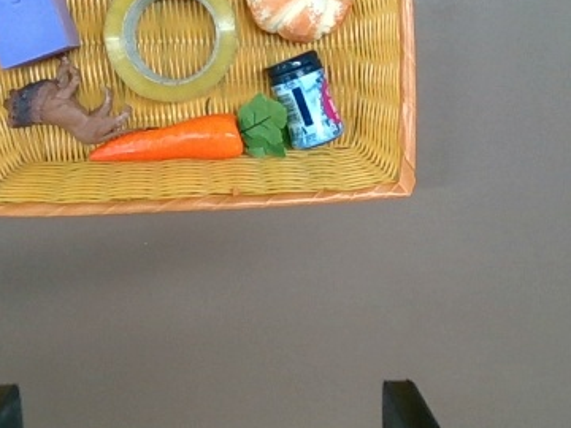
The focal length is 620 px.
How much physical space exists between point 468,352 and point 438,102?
0.254 metres

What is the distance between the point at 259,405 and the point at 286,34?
1.211ft

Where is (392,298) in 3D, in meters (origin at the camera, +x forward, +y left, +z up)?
(0.617, -0.104, -0.082)

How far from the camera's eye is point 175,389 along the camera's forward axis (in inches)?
24.70

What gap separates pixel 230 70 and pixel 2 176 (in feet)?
0.744

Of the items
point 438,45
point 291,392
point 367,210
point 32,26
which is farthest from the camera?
point 291,392

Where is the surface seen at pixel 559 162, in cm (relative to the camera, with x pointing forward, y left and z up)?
(59.1, -25.7, 4.9)

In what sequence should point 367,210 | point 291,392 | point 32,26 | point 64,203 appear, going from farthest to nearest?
1. point 291,392
2. point 367,210
3. point 64,203
4. point 32,26

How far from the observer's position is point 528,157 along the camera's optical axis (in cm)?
58.8

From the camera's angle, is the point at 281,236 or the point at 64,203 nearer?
the point at 64,203

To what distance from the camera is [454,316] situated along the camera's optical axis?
24.63 inches

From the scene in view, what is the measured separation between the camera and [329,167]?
549 mm

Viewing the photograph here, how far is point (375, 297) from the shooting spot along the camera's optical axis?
0.615m

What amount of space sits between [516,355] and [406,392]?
0.544m

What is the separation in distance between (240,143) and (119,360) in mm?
257

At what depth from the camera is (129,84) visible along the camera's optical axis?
1.739ft

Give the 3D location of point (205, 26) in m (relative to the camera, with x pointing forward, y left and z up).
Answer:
(0.540, 0.072, 0.170)

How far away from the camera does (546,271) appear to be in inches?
24.37

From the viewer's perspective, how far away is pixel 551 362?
645mm

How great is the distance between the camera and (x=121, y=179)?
0.535 meters

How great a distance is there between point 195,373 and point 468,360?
274 mm

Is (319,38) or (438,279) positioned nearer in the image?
(319,38)

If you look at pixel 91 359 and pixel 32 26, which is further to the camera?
pixel 91 359
